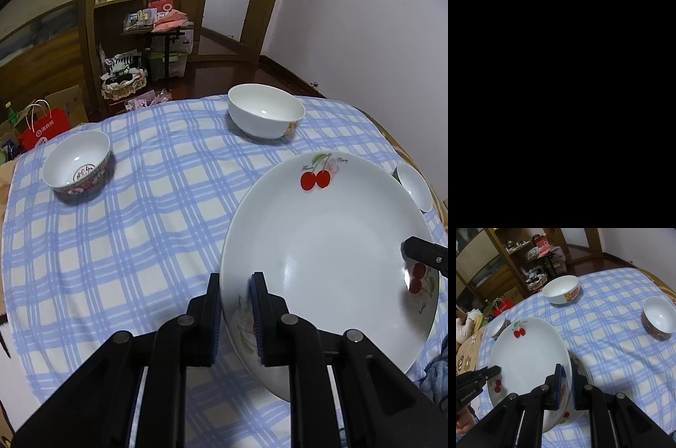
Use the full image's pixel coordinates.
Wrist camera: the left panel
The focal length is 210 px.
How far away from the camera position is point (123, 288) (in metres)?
0.205

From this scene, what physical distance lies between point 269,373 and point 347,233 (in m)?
0.121

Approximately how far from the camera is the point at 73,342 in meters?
0.160

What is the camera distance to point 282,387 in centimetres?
8.7

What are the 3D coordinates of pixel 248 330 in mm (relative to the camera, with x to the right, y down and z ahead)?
(13, 58, 106)

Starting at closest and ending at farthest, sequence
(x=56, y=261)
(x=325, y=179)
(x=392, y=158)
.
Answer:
1. (x=325, y=179)
2. (x=56, y=261)
3. (x=392, y=158)

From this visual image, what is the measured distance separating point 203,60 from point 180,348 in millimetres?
2133

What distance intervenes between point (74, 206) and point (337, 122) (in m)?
0.539

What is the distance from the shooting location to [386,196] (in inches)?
5.73

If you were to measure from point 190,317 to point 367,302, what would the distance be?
0.140 metres

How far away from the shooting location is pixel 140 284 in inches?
8.29

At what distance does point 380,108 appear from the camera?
36.32 inches

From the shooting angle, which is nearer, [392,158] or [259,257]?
[259,257]

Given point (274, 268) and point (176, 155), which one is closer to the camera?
point (274, 268)

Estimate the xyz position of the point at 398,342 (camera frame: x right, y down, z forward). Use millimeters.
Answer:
(142, 99, 109)

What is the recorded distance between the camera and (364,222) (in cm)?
15.4

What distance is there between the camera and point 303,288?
13.5 centimetres
